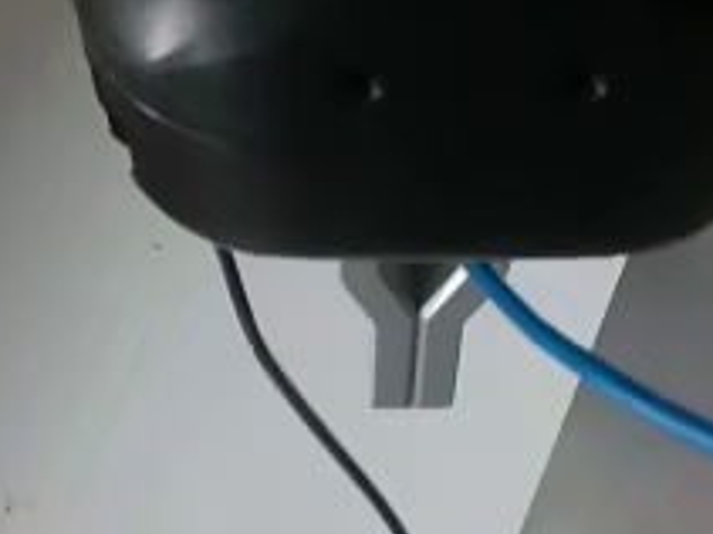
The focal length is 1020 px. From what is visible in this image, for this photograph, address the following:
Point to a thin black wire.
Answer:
(353,468)

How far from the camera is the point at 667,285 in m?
0.302

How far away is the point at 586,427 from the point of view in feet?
0.936

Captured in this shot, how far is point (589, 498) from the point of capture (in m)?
0.273

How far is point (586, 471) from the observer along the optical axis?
278mm

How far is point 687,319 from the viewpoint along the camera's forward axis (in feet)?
0.961

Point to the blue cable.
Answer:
[691,427]

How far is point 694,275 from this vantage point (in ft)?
0.984
